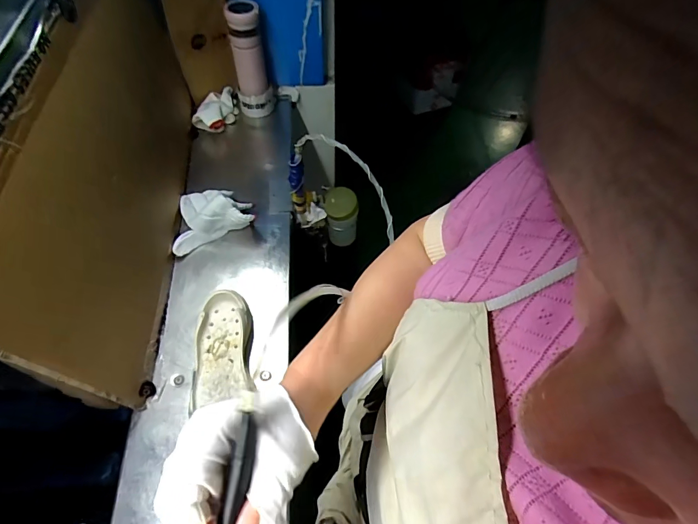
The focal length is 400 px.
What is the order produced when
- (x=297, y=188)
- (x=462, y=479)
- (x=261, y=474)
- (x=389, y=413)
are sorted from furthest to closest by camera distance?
(x=297, y=188) > (x=389, y=413) > (x=261, y=474) > (x=462, y=479)

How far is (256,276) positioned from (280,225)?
0.403 ft

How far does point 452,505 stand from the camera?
0.700ft

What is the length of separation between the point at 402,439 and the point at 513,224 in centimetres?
16.3

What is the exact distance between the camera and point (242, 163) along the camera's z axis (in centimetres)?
95.3

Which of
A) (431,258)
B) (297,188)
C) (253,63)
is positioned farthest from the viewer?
(253,63)

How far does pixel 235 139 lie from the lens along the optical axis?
0.980 metres

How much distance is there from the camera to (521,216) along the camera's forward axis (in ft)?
0.769

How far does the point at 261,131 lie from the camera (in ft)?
3.320

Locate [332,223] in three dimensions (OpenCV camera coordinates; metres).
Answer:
(-0.036, -0.086, 0.911)

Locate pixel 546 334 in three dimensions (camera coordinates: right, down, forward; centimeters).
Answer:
(10.8, 3.9, 22.0)

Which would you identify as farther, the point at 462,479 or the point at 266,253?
the point at 266,253

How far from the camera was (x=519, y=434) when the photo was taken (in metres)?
0.220

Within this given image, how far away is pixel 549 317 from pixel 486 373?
4.6cm

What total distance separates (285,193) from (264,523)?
703 millimetres

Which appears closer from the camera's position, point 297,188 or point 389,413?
point 389,413

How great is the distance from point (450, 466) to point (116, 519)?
0.543m

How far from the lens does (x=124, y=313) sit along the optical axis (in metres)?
0.722

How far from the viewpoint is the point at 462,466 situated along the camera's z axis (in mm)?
215

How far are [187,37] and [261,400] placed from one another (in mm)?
835

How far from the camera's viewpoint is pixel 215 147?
96.4 cm

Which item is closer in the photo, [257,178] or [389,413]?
[389,413]

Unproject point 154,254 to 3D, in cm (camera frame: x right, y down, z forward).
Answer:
(-34.8, -1.3, 72.4)
